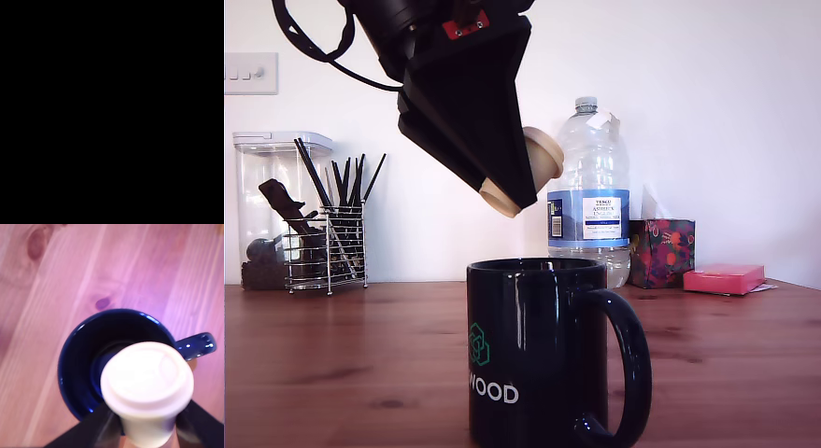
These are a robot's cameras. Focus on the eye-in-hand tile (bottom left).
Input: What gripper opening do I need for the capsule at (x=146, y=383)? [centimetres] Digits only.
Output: 3.3
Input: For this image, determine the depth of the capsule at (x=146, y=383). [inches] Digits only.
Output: 3.8
